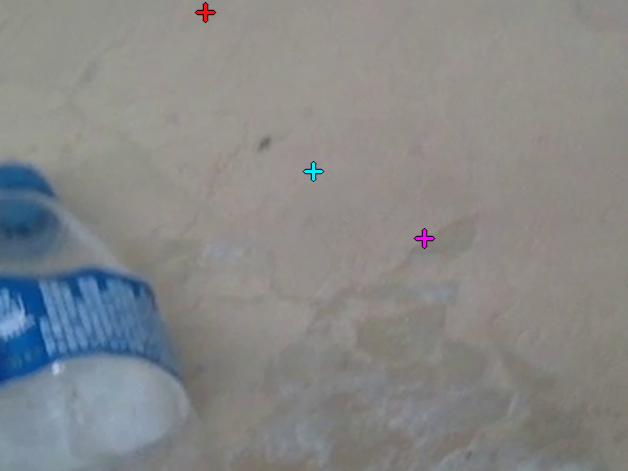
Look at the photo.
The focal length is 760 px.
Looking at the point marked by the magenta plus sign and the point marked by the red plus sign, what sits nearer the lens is the point marked by the magenta plus sign.
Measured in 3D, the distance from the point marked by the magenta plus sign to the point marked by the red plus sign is 17.9 cm.
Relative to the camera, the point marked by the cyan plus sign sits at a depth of 28.7 cm.
